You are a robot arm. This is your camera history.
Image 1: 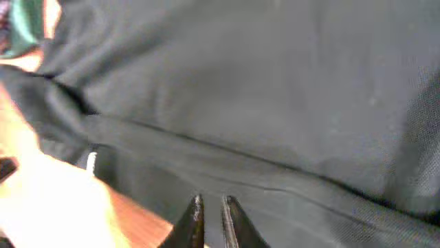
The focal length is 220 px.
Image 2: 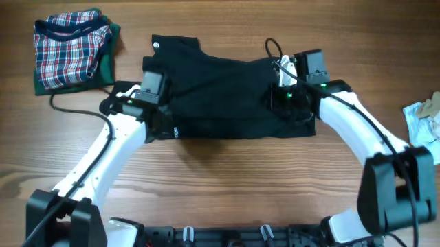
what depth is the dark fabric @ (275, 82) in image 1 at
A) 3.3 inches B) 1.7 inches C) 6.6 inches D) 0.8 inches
C) 6.6 inches
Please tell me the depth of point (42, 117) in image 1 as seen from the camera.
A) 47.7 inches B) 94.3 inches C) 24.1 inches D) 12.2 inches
D) 12.2 inches
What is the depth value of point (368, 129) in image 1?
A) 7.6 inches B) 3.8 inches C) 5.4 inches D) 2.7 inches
C) 5.4 inches
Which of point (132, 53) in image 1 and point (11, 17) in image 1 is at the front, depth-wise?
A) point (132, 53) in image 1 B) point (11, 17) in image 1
A) point (132, 53) in image 1
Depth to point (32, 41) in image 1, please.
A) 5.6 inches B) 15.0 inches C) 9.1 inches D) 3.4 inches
B) 15.0 inches
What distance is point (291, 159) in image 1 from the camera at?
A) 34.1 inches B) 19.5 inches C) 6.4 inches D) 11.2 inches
C) 6.4 inches
